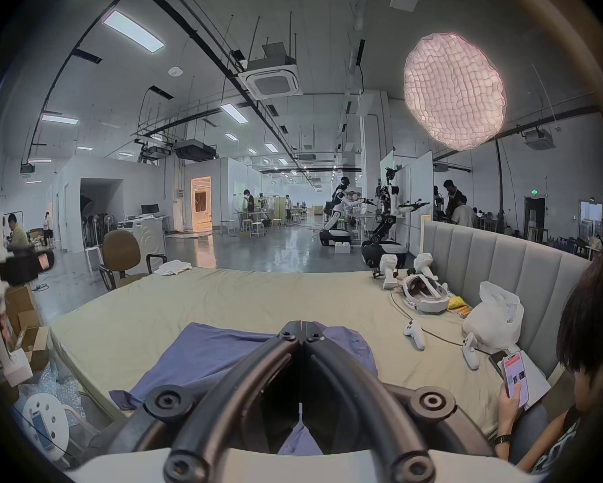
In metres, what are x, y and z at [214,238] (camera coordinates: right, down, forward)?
(-2.780, -0.082, 5.724)

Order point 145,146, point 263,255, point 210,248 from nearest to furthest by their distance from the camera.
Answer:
point 263,255, point 210,248, point 145,146

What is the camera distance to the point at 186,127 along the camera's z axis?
5.925m

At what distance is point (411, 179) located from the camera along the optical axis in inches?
120.85

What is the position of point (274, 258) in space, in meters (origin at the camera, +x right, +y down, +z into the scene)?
(-0.519, 0.327, 3.607)

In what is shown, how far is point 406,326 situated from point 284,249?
3.805m

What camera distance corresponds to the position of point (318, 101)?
5.894m

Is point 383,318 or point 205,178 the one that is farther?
point 205,178

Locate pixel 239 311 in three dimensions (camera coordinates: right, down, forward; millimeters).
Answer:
(-268, 303, 769)

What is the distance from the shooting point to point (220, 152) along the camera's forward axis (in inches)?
282.54

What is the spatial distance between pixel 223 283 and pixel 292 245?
11.697 feet

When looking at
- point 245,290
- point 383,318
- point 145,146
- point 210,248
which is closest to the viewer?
point 383,318

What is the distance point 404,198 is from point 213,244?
191.47 inches

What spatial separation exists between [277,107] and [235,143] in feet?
8.034

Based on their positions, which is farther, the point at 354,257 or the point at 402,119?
the point at 402,119

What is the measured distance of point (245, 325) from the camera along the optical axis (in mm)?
670

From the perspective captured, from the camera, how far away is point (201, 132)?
6103 millimetres

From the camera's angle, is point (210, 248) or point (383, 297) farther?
point (210, 248)

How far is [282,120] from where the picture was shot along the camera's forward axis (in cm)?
719.2

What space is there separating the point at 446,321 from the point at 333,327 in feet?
1.568

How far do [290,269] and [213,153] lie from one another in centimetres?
638.2

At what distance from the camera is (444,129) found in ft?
3.180

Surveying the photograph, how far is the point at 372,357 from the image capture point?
1.528 feet
